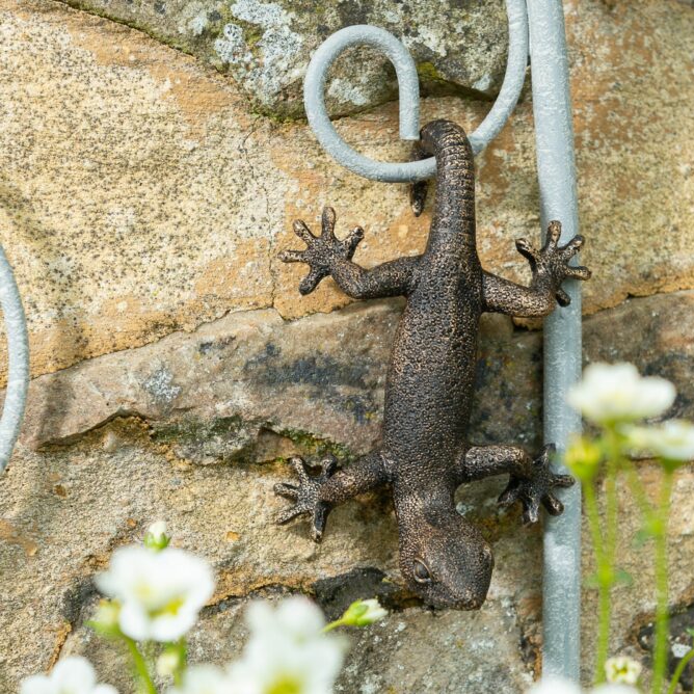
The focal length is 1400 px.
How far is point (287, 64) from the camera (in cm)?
51.8
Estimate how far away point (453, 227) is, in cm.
50.7
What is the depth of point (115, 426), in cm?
50.3
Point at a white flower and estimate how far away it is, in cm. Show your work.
Location: (157, 591)
Edge pixels: (96, 583), (210, 596)
Size in the image = √((210 - 96)² + (596 - 583)²) = 115 px
Actual size ≈ 2.9 cm
Depth = focal length · actual size / size in the image = 1400 · 2.9 / 115 = 35.3 cm
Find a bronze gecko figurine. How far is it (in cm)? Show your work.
Location: (436, 382)
Edge pixels: (428, 603), (445, 121)
Size in the image = √((445 - 428)² + (603 - 121)²) = 482 px
Actual size ≈ 17.5 cm
Depth = focal length · actual size / size in the image = 1400 · 17.5 / 482 = 50.8 cm
